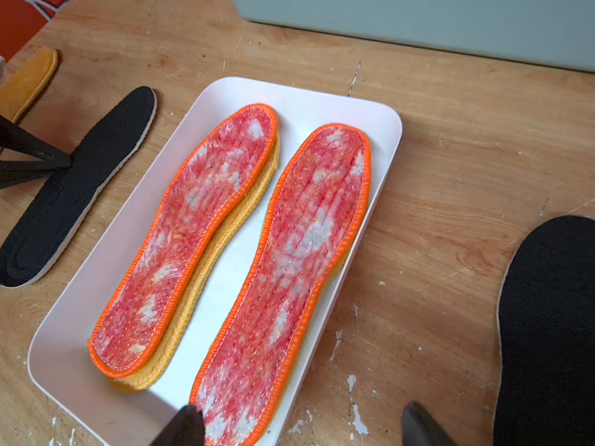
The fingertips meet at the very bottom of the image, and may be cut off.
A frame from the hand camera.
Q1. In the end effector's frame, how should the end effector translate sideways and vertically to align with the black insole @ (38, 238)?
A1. Left 26.3 cm, down 4.9 cm.

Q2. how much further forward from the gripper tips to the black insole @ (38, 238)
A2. 21.5 cm.

